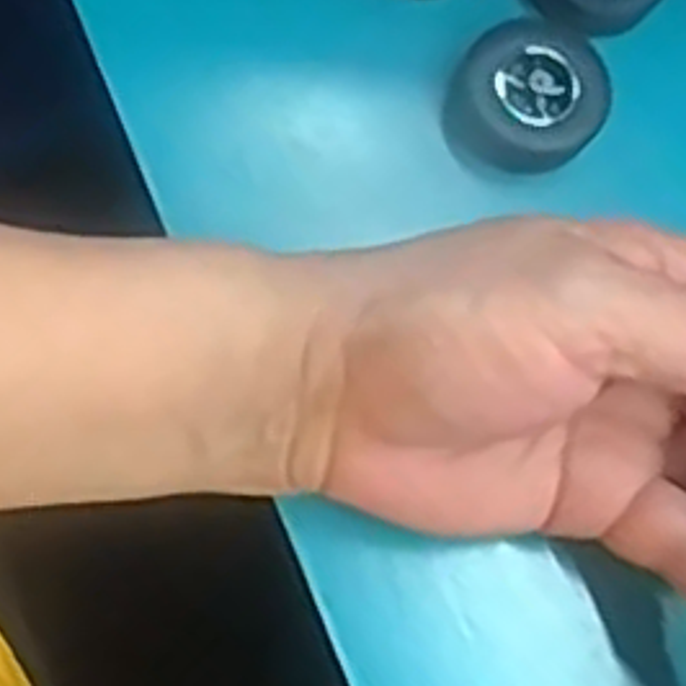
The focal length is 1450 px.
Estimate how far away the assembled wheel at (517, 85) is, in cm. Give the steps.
Endpoints: (446, 95), (612, 95)
Actual span ≈ 4.3 cm
Span in pixels = 612 - 446 = 166 px
Distance = focal length * actual span / span in pixels = 1450 * 4.3 / 166 = 37.6 cm
